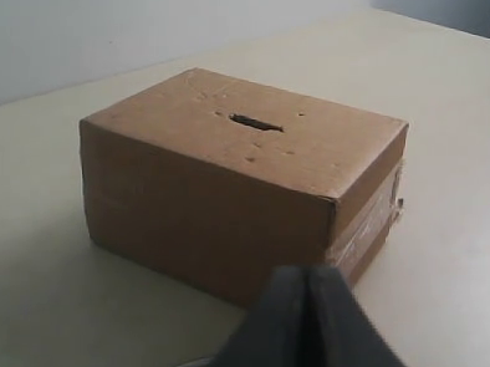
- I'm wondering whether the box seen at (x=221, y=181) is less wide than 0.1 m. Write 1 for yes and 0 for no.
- 0
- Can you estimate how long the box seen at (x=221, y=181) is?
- Somewhere around 22.9 cm.
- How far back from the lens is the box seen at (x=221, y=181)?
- Depth: 37.4 cm.
